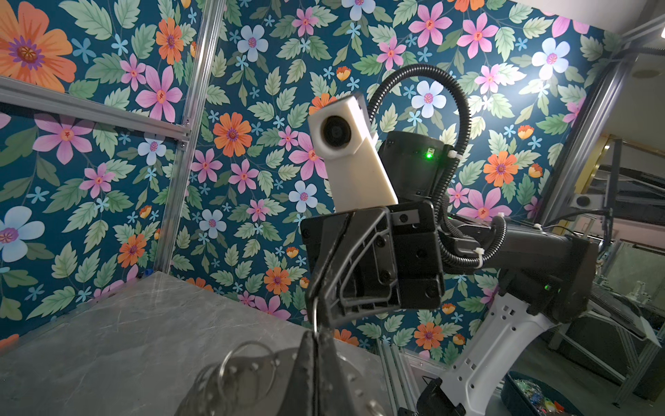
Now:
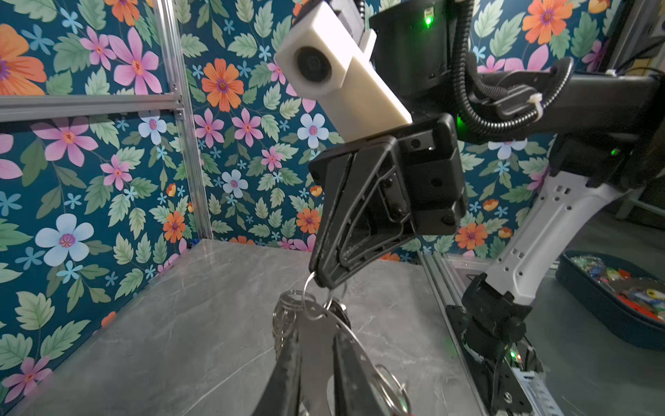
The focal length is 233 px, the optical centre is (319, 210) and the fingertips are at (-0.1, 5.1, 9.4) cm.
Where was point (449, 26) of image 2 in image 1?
[439, 169]
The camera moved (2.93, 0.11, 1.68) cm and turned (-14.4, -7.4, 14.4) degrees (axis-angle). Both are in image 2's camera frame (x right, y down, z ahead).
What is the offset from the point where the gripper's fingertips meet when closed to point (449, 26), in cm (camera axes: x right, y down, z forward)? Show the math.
Same point in image 1: (439, 169)
Lens distortion: small, but non-square pixels can throw off triangulation
Depth ≈ 18.0 cm
Right of the camera ≈ 10.2 cm
Down from the camera ≈ -13.3 cm
Offset = (right, down, depth) - fingertips = (10.2, -13.3, 18.0) - (-0.1, 5.1, 9.4) = (10.3, -18.4, 8.6) cm
Would closing now pinch that exact spot? no
